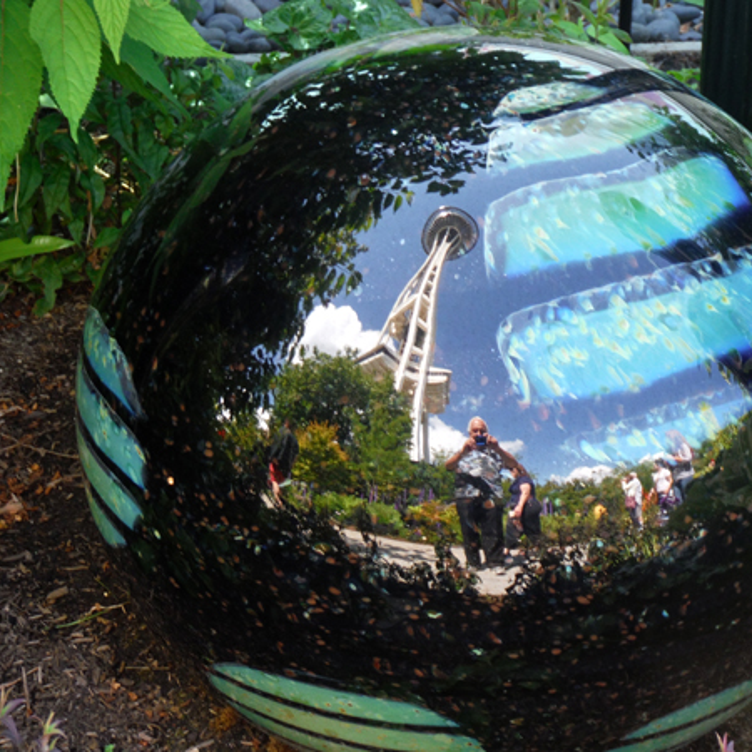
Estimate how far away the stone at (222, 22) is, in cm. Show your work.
Opposite edges: (209, 17), (244, 27)
Physical size ≈ 20.9 cm
Apparent size = sqrt((244 - 209)^2 + (27 - 17)^2) = 36 px
Focal length ≈ 1040 px
Depth = focal length * physical size / apparent size = 1040 * 20.9 / 36 = 603.8 cm
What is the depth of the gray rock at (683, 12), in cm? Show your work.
Opposite edges: (674, 13), (701, 8)
Physical size ≈ 15.8 cm
Apparent size = sqrt((701 - 674)^2 + (13 - 8)^2) = 27 px
Depth = focal length * physical size / apparent size = 1040 * 15.8 / 27 = 608.6 cm
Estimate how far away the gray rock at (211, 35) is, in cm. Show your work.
Opposite edges: (193, 24), (225, 41)
Physical size ≈ 20.1 cm
Apparent size = sqrt((225 - 193)^2 + (41 - 24)^2) = 36 px
Depth = focal length * physical size / apparent size = 1040 * 20.1 / 36 = 580.7 cm
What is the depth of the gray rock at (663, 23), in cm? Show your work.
Opposite edges: (646, 25), (680, 25)
Physical size ≈ 18.1 cm
Apparent size = 680 - 646 = 34 px
Depth = focal length * physical size / apparent size = 1040 * 18.1 / 34 = 553.6 cm
